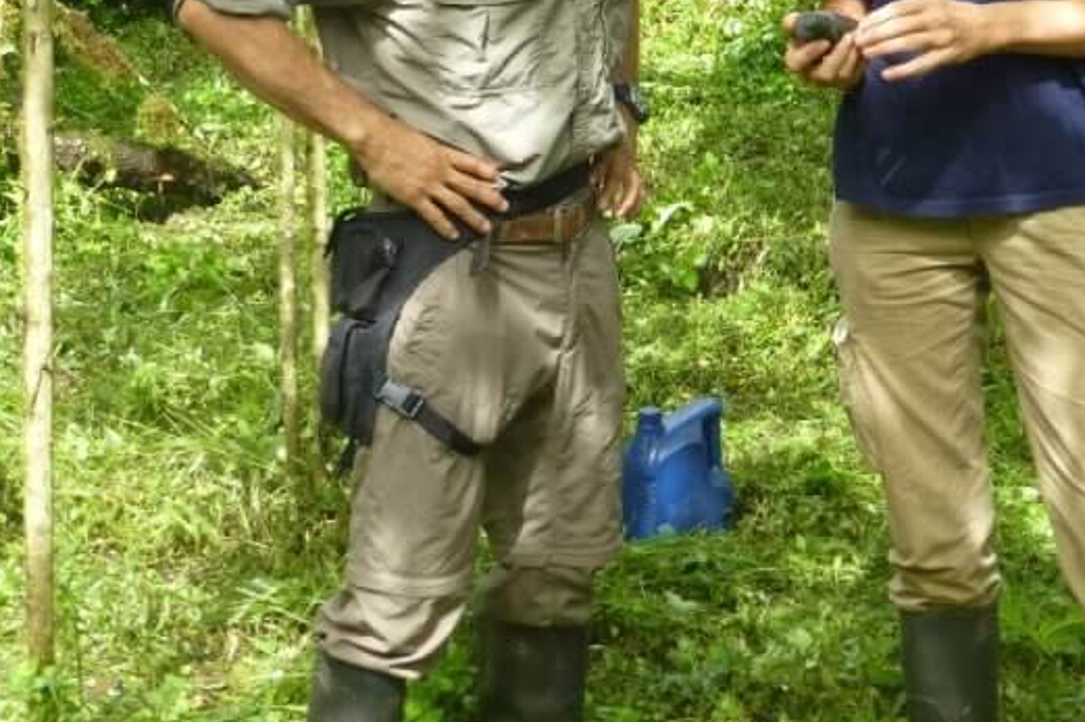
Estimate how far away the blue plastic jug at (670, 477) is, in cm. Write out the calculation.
Edges: (687, 403), (687, 534)
Real size ≈ 31.8 cm
Size in the image = 534 − 403 = 131 px
Focal length ≈ 1880 px
Distance = focal length × real size / size in the image = 1880 × 31.8 / 131 = 456.4 cm
